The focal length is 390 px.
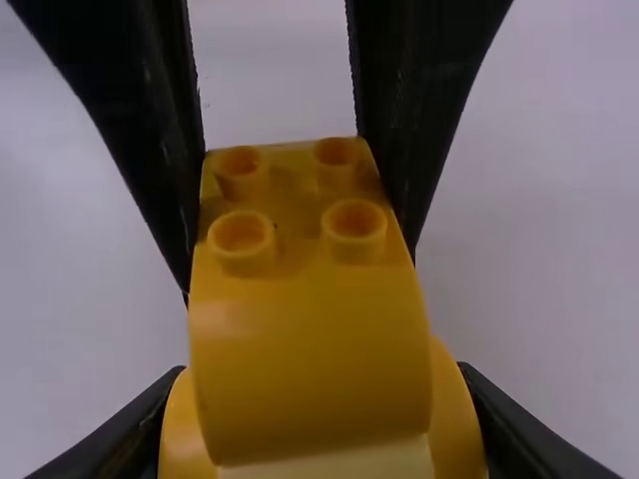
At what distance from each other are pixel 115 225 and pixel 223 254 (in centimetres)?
11.3

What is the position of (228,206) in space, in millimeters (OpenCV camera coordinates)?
(-15, -6, 66)

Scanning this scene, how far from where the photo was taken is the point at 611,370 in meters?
0.103

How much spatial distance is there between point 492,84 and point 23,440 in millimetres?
237

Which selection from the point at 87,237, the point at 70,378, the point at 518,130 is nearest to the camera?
the point at 70,378

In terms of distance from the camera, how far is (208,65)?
0.230 metres

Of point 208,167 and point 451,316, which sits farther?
point 451,316

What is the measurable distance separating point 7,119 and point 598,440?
0.277 m

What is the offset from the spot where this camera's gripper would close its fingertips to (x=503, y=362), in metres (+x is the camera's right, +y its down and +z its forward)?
(0.049, -0.002, 0.011)

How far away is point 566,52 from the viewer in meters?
0.222

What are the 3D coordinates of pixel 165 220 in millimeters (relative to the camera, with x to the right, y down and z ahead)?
(-24, -4, 60)

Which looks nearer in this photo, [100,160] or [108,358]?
[108,358]

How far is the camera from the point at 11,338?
0.119 meters

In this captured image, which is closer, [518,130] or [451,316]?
[451,316]

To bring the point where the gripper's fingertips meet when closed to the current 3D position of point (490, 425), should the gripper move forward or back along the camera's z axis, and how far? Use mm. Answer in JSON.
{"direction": "back", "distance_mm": 25}

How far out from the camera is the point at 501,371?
0.343 ft

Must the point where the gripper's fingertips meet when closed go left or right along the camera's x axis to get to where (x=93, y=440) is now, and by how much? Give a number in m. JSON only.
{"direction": "left", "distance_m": 0.037}

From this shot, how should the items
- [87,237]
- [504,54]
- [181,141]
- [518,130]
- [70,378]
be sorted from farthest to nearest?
1. [504,54]
2. [518,130]
3. [87,237]
4. [70,378]
5. [181,141]

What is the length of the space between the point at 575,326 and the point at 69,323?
153 mm

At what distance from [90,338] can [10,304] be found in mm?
34

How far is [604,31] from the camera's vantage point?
237mm

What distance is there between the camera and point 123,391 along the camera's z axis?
0.108 m

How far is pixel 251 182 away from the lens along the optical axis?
0.066 meters

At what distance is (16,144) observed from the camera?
18.6cm

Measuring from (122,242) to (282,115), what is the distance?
95 mm

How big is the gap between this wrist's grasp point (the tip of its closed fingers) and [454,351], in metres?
0.040

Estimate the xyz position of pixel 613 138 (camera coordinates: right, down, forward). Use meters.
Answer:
(0.127, -0.046, 0.169)
